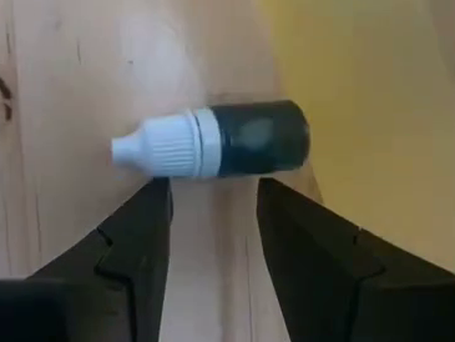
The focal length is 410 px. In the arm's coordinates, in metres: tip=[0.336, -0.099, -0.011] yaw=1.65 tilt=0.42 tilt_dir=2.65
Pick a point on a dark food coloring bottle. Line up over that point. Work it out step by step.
Dark food coloring bottle: pixel (238, 139)
Where the gripper would land: (209, 190)
Offset right in the picture ≈ 0.002 m
Offset up in the picture ≈ 0.015 m
Picture right, in the arm's axes = (cos(yaw), sin(yaw)) = (cos(1.65), sin(1.65)) = (-0.079, 0.997)
Picture up, in the arm's axes = (-sin(yaw), cos(yaw)) = (-0.997, -0.079)
Move = offset right × picture right + offset up × picture up = 0.002 × (-0.079, 0.997) + 0.015 × (-0.997, -0.079) = (-0.015, 0.001) m
Target = tip + move = (0.336, -0.099) + (-0.015, 0.001) = (0.321, -0.098) m
Length of the move = √((-0.015)² + 0.001²) = 0.015 m
Lined up before moving (within 0.02 m)? 0.015 < 0.02, so yes
